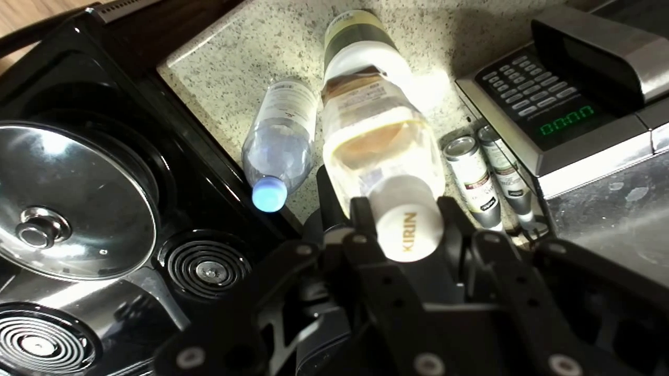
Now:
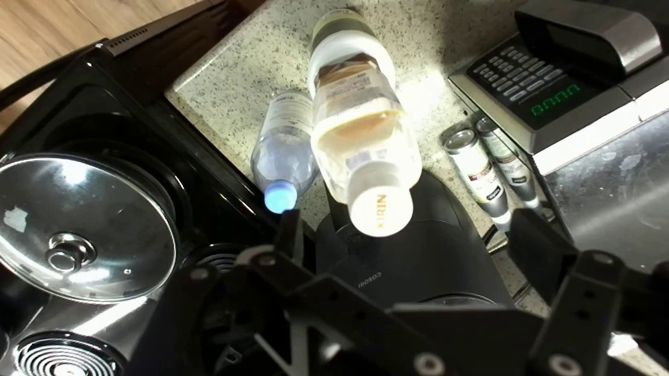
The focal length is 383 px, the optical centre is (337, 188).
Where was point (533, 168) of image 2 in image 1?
[536, 190]
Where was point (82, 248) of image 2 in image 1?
[56, 225]
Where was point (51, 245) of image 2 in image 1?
[23, 219]
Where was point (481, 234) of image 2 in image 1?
hidden
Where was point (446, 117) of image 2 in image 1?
[448, 122]
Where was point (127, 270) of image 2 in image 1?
[103, 251]
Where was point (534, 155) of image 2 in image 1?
[539, 178]
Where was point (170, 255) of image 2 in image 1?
[149, 238]
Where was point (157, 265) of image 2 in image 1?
[135, 246]
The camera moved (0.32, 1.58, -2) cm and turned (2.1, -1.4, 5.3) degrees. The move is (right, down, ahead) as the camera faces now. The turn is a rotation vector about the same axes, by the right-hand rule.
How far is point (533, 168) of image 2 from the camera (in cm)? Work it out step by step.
Match in image 1: (536, 190)
Lens distortion: small
Corrected for the turn = (536, 190) rotated by (-2.1, 1.4, -5.3) degrees = (548, 185)
Parallax in y = 185 − 168 = 17 px
Pixels from centre = 185 − 188 = -3 px
Depth = (focal length × move down − pixels from centre × move ahead) ÷ parallax = (383 × 1.58 − (-3) × (-2)) ÷ 17 = (605.14 − 6) ÷ 17 = 599.14 ÷ 17 = 35.2 cm
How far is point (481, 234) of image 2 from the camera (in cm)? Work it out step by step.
Match in image 1: hidden, so can't triangulate
Estimated depth ≈ 74.7 cm
